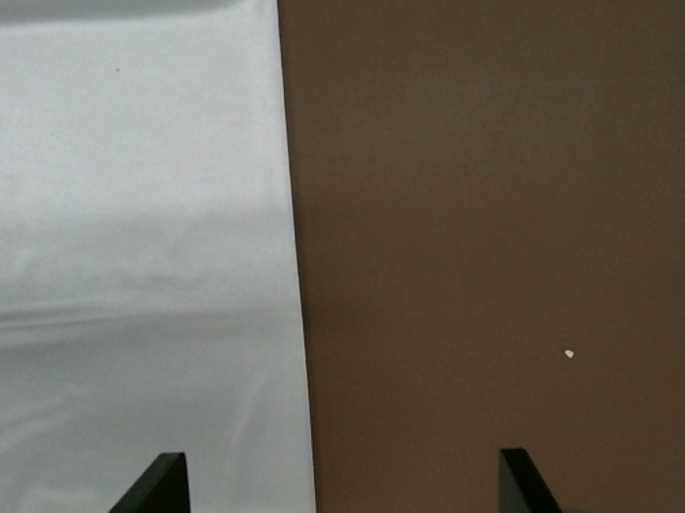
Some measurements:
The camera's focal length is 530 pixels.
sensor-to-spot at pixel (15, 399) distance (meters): 0.589
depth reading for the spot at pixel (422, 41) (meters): 0.517
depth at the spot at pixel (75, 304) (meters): 0.570
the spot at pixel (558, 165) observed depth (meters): 0.533
